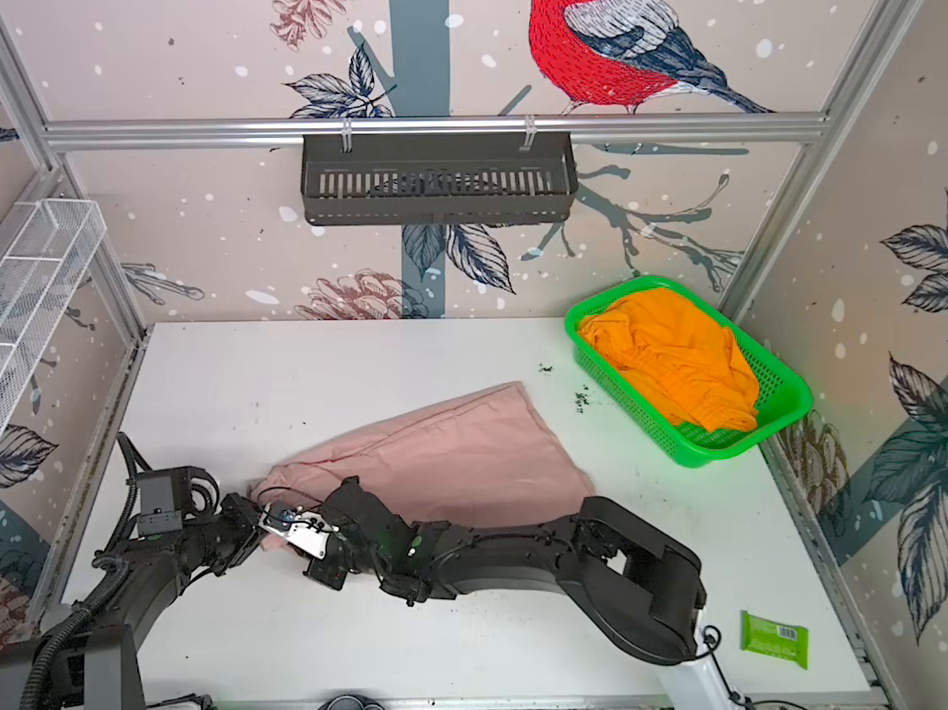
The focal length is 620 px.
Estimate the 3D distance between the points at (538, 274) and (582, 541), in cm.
74.3
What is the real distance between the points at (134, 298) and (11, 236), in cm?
37.0
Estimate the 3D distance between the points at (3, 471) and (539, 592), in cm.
76.2
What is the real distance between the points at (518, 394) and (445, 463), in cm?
18.2
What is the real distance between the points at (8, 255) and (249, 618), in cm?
60.2
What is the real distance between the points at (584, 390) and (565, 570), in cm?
65.5
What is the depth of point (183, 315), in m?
1.256
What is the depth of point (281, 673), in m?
0.836
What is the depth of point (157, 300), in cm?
121.8
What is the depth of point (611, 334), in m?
1.086
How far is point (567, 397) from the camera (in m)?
1.115
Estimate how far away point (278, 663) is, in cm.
84.1
